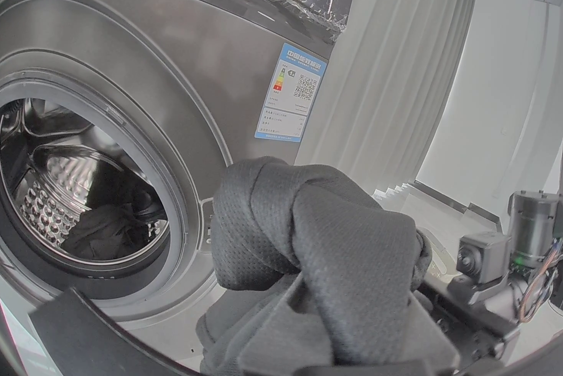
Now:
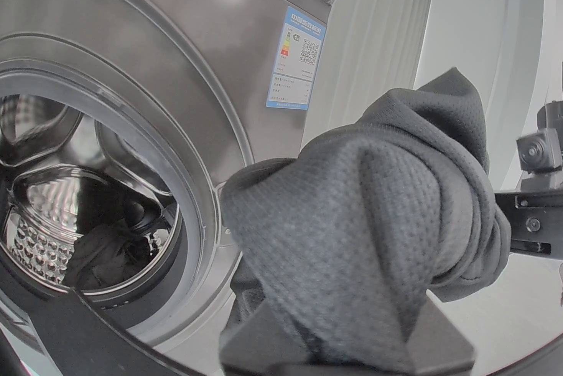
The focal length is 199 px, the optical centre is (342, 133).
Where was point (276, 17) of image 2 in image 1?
[271, 53]
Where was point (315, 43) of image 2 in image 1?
[313, 79]
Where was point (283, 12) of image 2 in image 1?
[278, 49]
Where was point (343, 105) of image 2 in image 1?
[364, 129]
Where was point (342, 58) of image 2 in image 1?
[368, 84]
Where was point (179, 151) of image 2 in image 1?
[171, 166]
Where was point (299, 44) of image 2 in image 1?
[295, 80]
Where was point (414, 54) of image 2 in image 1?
[445, 85]
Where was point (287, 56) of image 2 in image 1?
[280, 91]
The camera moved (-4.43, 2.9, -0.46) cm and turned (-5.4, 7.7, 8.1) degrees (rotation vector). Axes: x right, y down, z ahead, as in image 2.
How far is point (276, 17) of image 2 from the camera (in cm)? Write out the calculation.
In image 1: (271, 53)
Lens distortion: too large to triangulate
Estimated depth ≈ 17.5 cm
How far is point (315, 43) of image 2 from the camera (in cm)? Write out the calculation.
In image 1: (313, 79)
Lens distortion: small
Without the rotation = (313, 79) rotated by (5.4, -7.7, -8.1) degrees = (274, 63)
Parallax in x = 274 - 315 = -41 px
Pixels from centre = 274 - 342 = -68 px
Depth = (focal length · move right - pixels from centre · move ahead) / parallax = (199 · (-4.43) - (-68) · (-0.46)) / (-41) = (-881.57 - 31.28) / (-41) = -912.85 / (-41) = 22.3 cm
